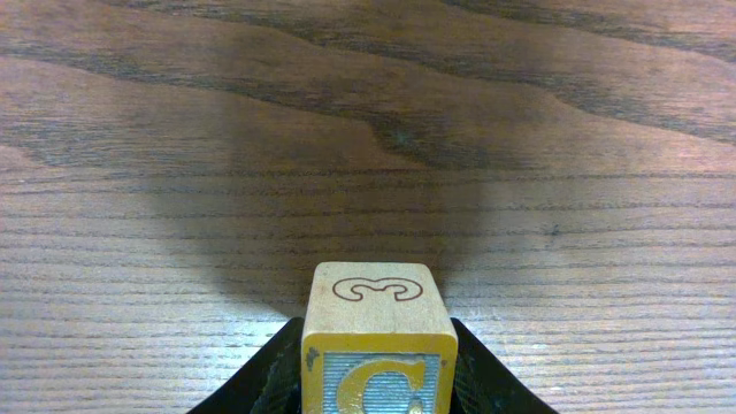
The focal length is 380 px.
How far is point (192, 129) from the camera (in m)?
0.086
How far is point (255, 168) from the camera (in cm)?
8.9
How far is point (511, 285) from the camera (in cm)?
10.3
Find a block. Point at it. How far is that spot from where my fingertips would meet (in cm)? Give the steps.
Where the fingertips would meet: at (367, 339), depth ≈ 9.5 cm
Block: at (380, 337), depth ≈ 7.0 cm
Forward = object depth − fingertip depth = 7.0 − 9.5 = -2.5 cm
Right of the fingertips ≈ 0.3 cm
Down from the fingertips ≈ -0.9 cm
Straight-line distance = √(forward² + right² + down²) = √((-2.5)² + 0.3² + (-0.9)²) = 2.7 cm
